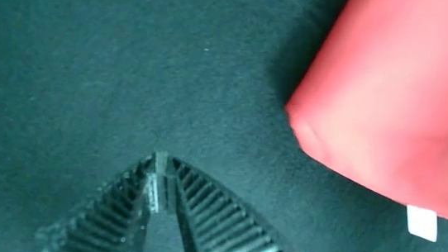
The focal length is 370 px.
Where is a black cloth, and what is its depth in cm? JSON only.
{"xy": [67, 44], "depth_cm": 19.3}
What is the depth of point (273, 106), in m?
0.198
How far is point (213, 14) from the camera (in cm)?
19.1
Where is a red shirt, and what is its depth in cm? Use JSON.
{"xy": [405, 84], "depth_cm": 18.6}
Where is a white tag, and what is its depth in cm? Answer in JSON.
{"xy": [422, 222], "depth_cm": 20.4}
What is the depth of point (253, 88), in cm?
19.6
